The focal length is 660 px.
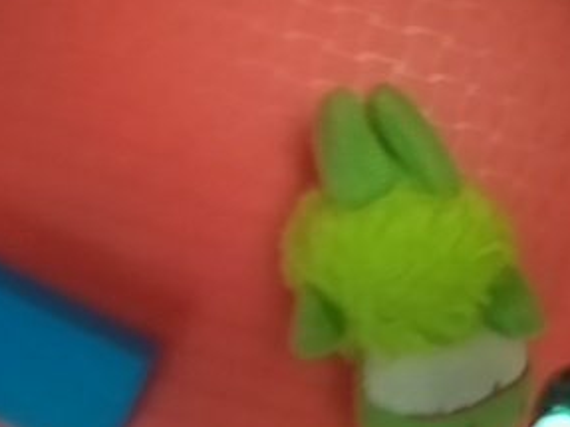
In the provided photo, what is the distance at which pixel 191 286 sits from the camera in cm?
15.2

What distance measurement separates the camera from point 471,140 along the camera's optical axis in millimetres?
149

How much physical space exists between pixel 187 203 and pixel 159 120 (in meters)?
0.02

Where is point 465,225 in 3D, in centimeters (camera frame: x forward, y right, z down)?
(11.9, 3.3, 0.2)

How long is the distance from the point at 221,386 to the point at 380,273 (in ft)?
0.18

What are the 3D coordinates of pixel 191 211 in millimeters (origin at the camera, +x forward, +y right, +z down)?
(151, -21, -1)

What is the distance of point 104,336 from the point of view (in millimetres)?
141

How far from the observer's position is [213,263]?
5.96 inches

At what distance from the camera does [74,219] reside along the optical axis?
0.15 m

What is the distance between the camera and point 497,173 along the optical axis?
0.489ft

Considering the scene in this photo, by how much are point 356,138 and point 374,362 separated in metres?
0.04

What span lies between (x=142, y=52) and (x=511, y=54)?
0.08 meters

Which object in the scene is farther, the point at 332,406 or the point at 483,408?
the point at 332,406

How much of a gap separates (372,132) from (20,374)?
0.09 m

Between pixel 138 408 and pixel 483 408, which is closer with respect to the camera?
pixel 483 408

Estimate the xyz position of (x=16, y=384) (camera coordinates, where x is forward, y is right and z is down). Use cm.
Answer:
(13.9, -5.9, 3.7)

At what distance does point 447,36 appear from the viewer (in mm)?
148

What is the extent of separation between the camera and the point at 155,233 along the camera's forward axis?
0.15m

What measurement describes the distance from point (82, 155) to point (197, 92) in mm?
30

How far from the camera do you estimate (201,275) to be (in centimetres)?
15.2
